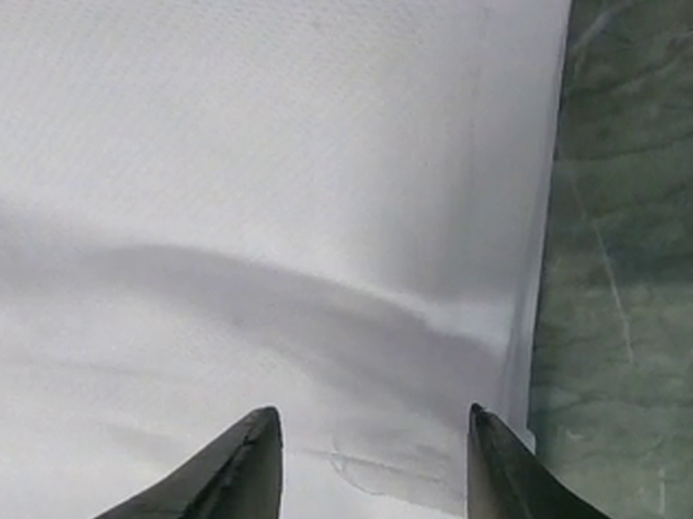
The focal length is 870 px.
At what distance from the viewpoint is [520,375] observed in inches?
7.13

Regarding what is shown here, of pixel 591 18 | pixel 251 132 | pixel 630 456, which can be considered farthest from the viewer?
pixel 630 456

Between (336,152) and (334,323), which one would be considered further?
(334,323)

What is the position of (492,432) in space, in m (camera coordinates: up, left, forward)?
(-0.026, -0.022, 0.128)

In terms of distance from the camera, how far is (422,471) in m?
0.199

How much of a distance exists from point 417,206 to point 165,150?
1.92 inches

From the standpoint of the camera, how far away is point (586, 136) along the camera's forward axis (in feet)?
0.498

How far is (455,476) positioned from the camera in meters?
0.199

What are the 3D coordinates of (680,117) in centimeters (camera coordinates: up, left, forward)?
(2.4, -5.7, 14.6)

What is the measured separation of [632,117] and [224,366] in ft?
0.334

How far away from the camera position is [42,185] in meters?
0.177

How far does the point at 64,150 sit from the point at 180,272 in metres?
0.033

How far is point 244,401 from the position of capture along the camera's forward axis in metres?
0.197

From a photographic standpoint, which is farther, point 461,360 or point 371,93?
point 461,360

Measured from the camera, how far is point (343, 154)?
16.0cm

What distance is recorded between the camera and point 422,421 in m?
0.191

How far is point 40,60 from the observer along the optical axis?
0.535 feet

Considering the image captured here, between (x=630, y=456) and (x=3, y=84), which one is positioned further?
(x=630, y=456)

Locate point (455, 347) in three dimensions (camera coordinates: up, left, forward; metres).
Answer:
(-0.018, -0.023, 0.177)

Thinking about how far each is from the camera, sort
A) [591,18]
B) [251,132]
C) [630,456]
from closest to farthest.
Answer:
[591,18] → [251,132] → [630,456]

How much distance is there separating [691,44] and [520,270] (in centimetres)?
5.1

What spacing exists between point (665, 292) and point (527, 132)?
4.4 centimetres

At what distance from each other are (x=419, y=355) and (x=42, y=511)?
0.129 meters
